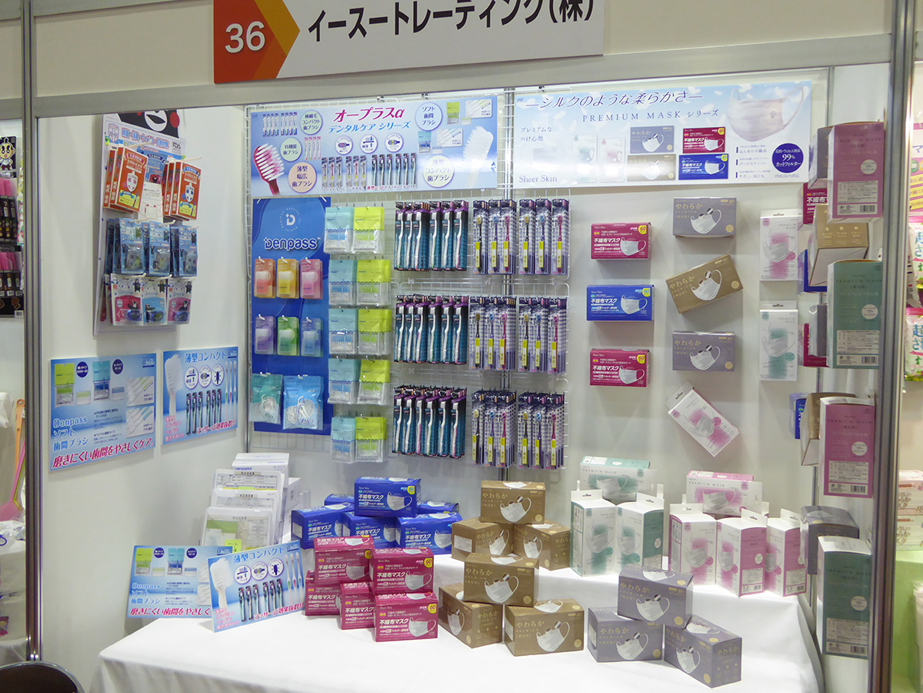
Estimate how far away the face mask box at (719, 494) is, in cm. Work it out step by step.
Opposite edges: (686, 493), (762, 498)
Real span: about 23.3 cm
Apparent span = sqrt((762 - 686)^2 + (498 - 493)^2) = 76 px
Focal length: about 830 px
Distance = focal length * real span / apparent span = 830 * 23.3 / 76 = 254.5 cm
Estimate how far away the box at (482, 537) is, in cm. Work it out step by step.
Opposite edges: (451, 542), (512, 533)
Real span: about 20.0 cm
Apparent span = sqrt((512 - 451)^2 + (542 - 533)^2) = 62 px
Distance = focal length * real span / apparent span = 830 * 20.0 / 62 = 267.7 cm
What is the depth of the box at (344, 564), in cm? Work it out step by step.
Opposite edges: (314, 551), (373, 551)
Real span: about 18.0 cm
Apparent span = 373 - 314 = 59 px
Distance = focal length * real span / apparent span = 830 * 18.0 / 59 = 253.2 cm
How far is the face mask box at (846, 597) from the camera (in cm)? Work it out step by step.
Opposite edges: (844, 536), (841, 656)
Real span: about 24.5 cm
Apparent span = sqrt((844 - 841)^2 + (656 - 536)^2) = 120 px
Distance = focal length * real span / apparent span = 830 * 24.5 / 120 = 169.5 cm
